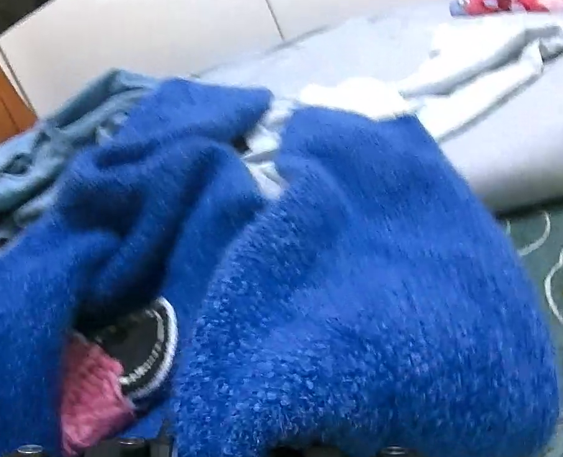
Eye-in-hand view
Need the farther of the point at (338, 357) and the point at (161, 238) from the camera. The point at (161, 238)
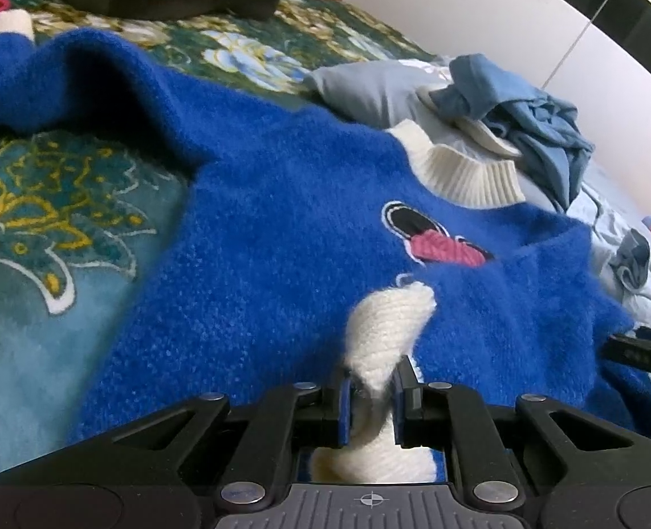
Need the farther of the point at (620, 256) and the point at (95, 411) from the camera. The point at (620, 256)
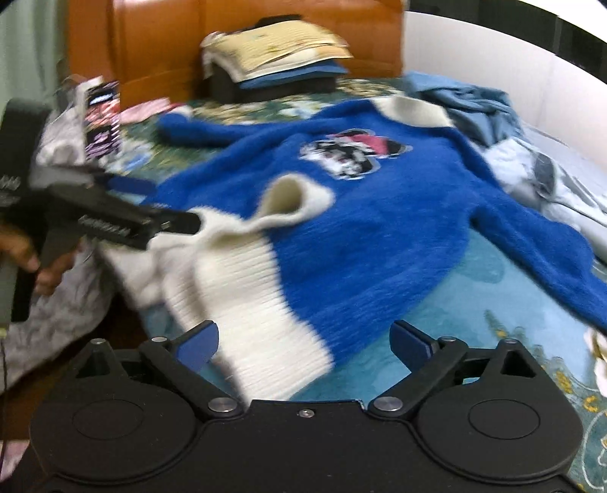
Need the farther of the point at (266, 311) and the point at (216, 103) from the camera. The point at (216, 103)
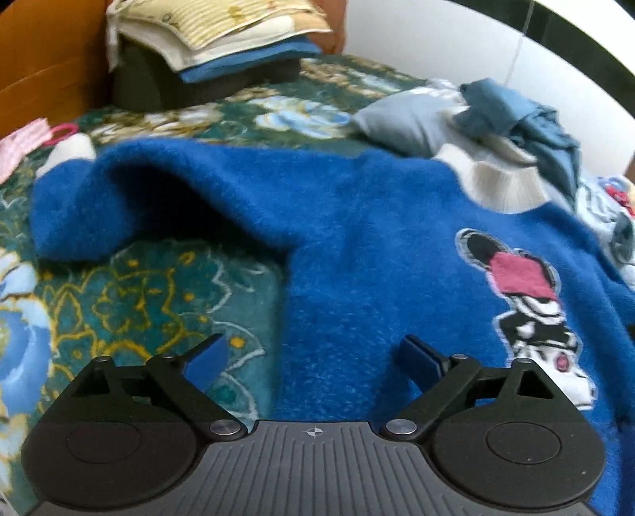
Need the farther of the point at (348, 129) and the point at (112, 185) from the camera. The point at (348, 129)
